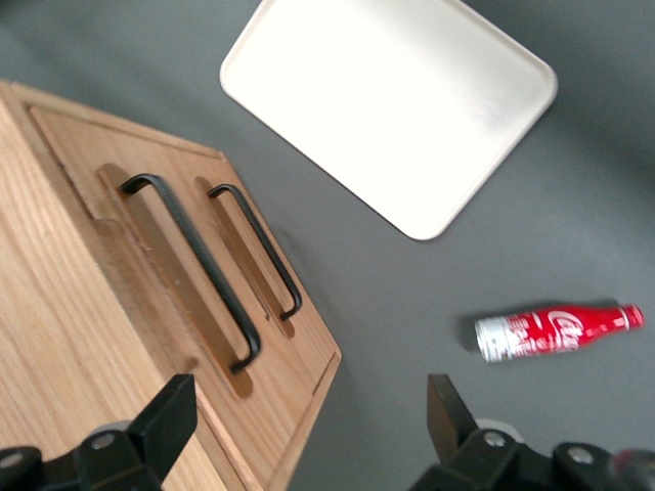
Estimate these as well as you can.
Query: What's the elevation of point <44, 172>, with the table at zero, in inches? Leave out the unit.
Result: 13.2
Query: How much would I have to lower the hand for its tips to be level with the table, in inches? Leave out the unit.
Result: 15.9
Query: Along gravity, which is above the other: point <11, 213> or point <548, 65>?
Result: point <11, 213>
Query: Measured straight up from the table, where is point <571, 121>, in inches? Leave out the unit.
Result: 0.0
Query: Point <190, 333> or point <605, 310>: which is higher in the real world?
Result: point <190, 333>
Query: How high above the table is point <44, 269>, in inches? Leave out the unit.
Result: 13.3
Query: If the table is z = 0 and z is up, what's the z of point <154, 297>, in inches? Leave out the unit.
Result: 12.0
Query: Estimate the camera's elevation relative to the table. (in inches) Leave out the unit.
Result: 21.6
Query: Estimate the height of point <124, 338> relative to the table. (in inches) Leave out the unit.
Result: 13.3
